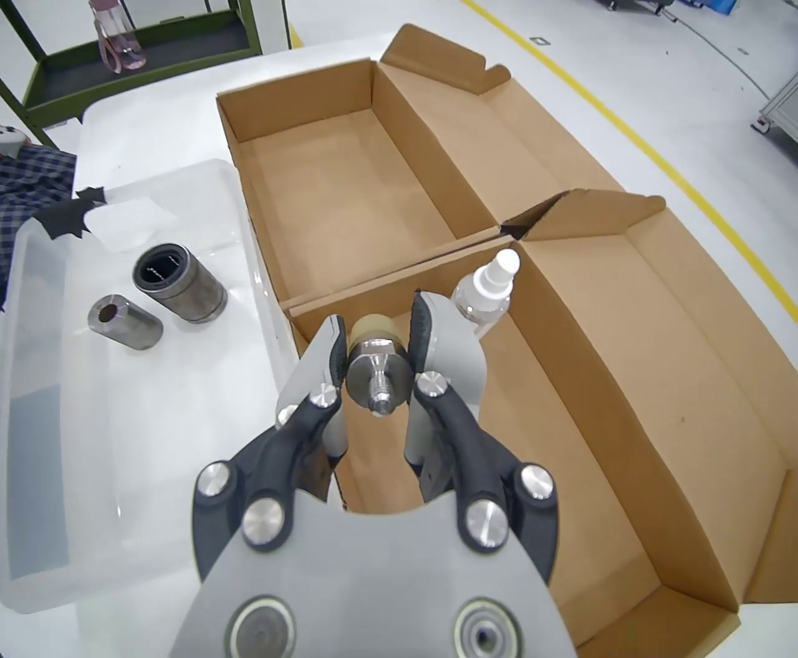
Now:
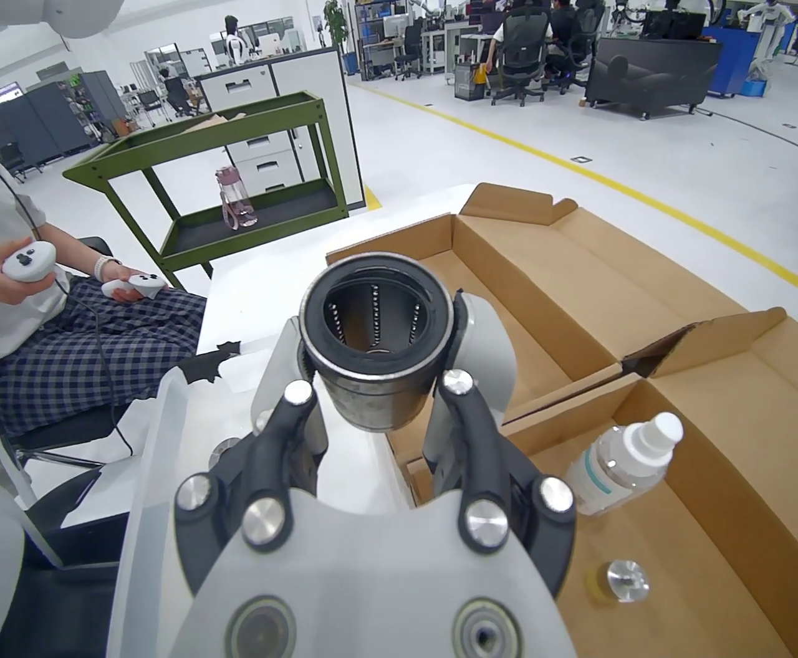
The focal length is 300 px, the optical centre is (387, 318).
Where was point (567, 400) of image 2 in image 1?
[446, 255]
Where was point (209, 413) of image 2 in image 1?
[91, 275]
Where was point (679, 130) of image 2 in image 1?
[641, 30]
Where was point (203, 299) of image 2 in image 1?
[75, 157]
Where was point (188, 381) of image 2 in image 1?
[51, 236]
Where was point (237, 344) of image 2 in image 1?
[100, 190]
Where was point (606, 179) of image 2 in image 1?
[561, 68]
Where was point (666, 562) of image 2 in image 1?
[510, 390]
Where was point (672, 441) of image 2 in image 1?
[510, 274]
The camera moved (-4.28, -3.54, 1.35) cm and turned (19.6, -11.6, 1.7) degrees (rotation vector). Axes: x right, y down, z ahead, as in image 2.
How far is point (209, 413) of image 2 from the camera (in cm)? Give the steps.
Same point in image 1: (91, 275)
Lens distortion: too large to triangulate
Depth by eye: about 36.1 cm
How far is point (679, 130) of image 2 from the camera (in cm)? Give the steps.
Same point in image 1: (641, 30)
Lens distortion: too large to triangulate
Depth by eye: about 237.7 cm
